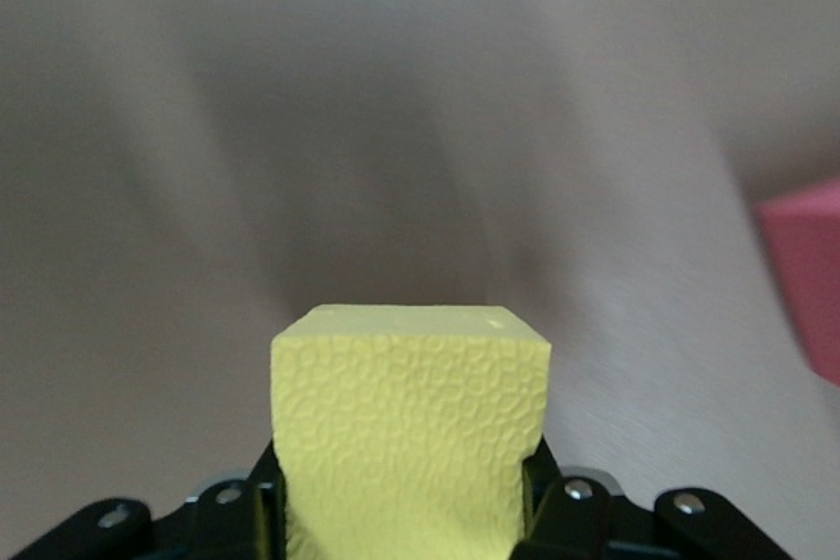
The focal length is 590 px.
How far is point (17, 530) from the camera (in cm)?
22.6
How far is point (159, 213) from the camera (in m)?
0.220
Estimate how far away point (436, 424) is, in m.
0.120
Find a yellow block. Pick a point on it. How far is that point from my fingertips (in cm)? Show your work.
Where the fingertips would meet: pixel (412, 432), depth ≈ 16.4 cm
Yellow block: pixel (409, 406), depth ≈ 11.9 cm
Ahead = object depth − fingertip depth = 11.9 − 16.4 = -4.5 cm
Right of the fingertips ≈ 0.2 cm
Down from the fingertips ≈ -2.2 cm
Straight-line distance = √(ahead² + right² + down²) = √((-4.5)² + 0.2² + (-2.2)²) = 5.0 cm
